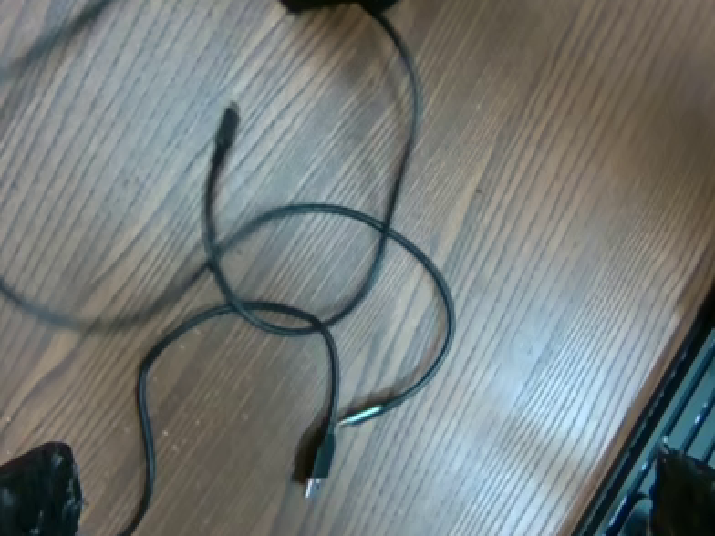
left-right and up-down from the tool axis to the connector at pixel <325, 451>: left: 1.2 in; down: 7.7 in
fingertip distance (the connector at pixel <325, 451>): 11.4 in
